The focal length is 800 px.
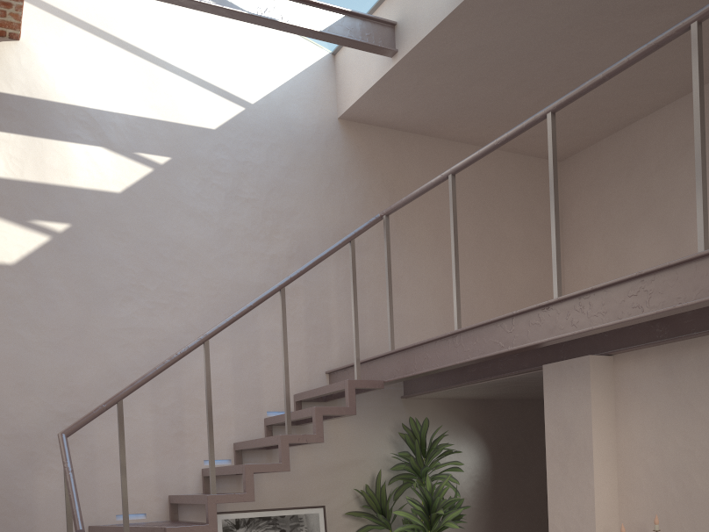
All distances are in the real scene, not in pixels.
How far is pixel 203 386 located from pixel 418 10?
2.93 metres

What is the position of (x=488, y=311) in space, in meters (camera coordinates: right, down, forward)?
(1.19, 0.39, 7.26)

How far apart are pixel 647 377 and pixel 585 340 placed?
524 mm

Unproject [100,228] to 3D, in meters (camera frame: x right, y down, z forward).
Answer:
(-1.76, -0.24, 5.83)

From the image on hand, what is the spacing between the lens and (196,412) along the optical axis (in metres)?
5.78

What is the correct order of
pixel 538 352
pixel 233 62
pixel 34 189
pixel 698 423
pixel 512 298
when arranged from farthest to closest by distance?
pixel 512 298 → pixel 233 62 → pixel 34 189 → pixel 538 352 → pixel 698 423

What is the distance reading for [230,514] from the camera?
5583 millimetres

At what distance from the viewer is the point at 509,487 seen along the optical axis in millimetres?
6932

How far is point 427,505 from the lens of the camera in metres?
5.52

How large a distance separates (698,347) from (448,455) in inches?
117

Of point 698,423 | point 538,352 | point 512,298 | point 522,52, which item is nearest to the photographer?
point 698,423

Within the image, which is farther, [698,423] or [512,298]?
[512,298]

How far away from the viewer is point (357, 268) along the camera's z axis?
22.1 feet

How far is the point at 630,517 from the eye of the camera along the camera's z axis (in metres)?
4.36

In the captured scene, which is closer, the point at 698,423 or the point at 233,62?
the point at 698,423

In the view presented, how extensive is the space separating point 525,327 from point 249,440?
7.36ft

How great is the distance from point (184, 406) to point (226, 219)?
1.45 meters

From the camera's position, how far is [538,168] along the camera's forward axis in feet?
25.9

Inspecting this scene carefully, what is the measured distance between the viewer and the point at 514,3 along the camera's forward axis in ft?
18.3

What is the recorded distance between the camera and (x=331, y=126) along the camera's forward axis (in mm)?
6930

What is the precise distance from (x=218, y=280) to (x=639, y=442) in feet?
10.7

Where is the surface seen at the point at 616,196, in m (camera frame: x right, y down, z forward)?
(2.27, -0.57, 7.35)

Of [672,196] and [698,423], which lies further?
[672,196]
